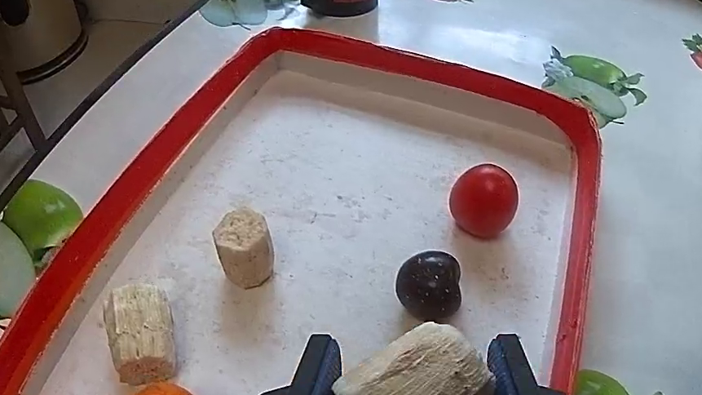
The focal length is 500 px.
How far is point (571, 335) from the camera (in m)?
0.182
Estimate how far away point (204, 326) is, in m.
0.193
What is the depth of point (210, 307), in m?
0.199
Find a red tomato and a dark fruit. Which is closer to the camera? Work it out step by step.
Red tomato: pixel (484, 197), depth ≈ 21.7 cm
Dark fruit: pixel (430, 274), depth ≈ 19.4 cm
Comparison: 19.4 < 21.7
Answer: dark fruit
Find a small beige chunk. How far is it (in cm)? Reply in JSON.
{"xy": [244, 245], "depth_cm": 18.9}
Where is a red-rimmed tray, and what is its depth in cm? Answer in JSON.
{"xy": [303, 108], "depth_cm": 28.4}
